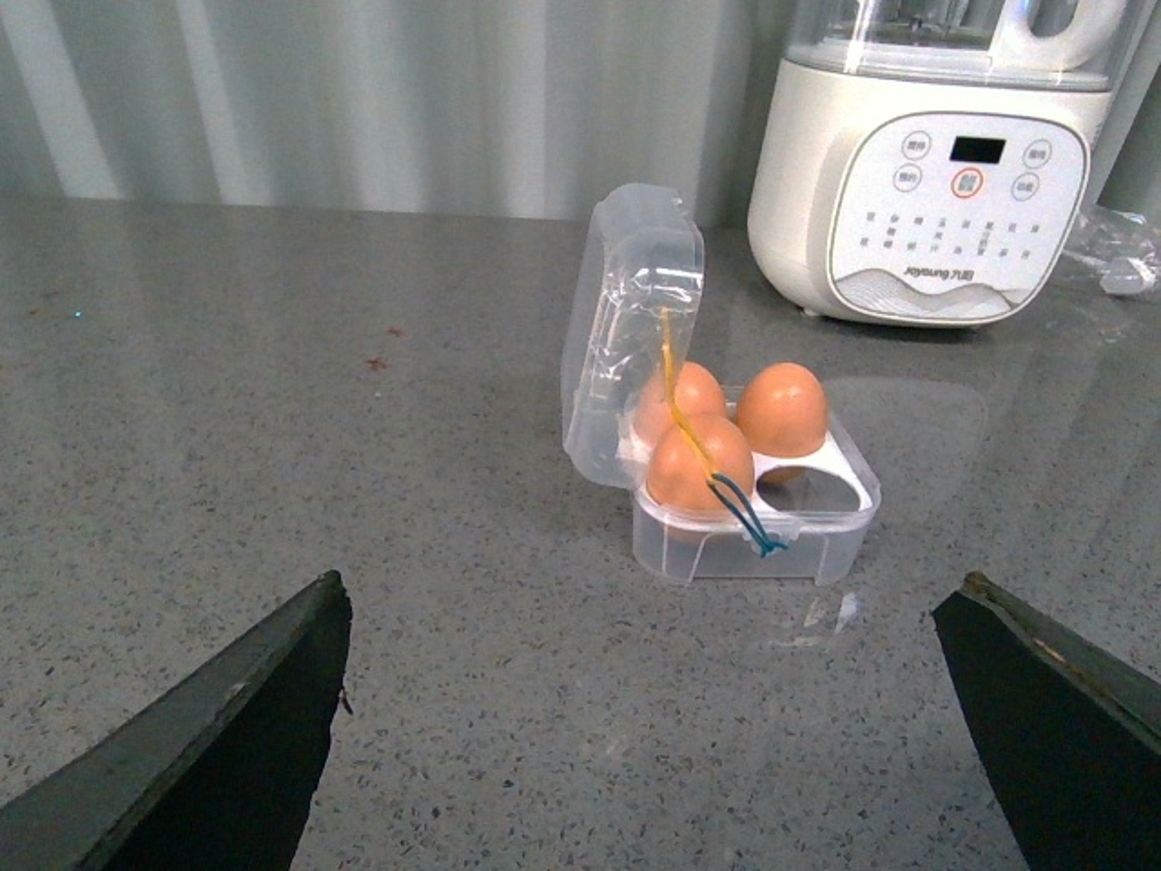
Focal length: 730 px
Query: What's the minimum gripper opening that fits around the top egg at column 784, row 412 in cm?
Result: 3.9 centimeters
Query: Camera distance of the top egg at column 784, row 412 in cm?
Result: 31.1 centimeters
